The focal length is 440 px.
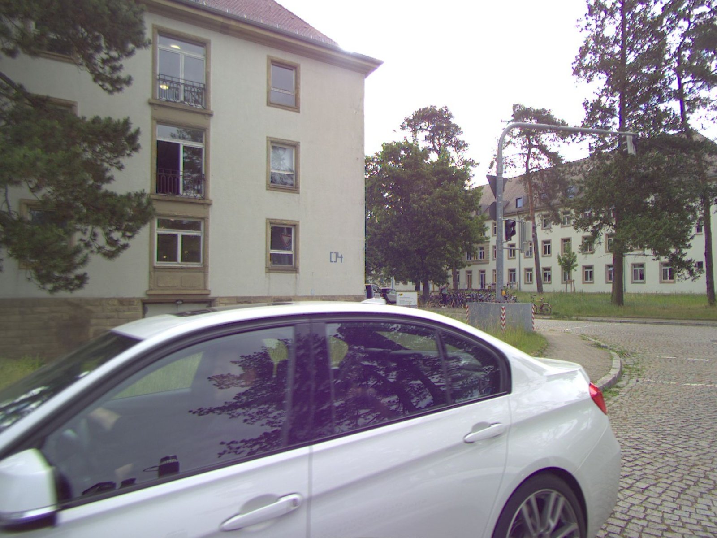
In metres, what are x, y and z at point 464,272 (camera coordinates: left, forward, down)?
(-17.40, 72.07, 0.60)

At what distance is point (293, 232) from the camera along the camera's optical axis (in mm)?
19796

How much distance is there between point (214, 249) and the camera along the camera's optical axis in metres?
18.1

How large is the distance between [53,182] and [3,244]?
5.95 ft

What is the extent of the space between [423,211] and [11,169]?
29246 millimetres

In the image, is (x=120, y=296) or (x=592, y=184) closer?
(x=120, y=296)

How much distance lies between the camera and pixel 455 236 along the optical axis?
1329 inches

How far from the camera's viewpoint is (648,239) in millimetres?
20267

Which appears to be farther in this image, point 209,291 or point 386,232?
point 386,232

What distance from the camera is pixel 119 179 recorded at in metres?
16.5

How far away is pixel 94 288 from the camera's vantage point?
1602 centimetres

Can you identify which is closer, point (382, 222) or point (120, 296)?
point (120, 296)

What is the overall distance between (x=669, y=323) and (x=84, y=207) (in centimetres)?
1975

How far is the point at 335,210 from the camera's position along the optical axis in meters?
20.9

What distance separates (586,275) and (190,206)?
50165 millimetres

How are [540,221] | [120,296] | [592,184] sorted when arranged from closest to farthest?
1. [120,296]
2. [592,184]
3. [540,221]

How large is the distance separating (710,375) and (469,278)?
6450cm

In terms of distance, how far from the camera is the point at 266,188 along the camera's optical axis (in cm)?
1921

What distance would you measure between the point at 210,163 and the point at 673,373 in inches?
655

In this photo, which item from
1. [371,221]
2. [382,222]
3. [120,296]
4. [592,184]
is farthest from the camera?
[371,221]

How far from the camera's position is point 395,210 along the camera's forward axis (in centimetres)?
3401

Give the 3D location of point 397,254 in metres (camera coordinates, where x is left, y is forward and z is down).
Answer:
(-2.98, 33.67, -1.08)

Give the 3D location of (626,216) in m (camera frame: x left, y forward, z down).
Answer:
(-14.03, 22.75, -2.61)
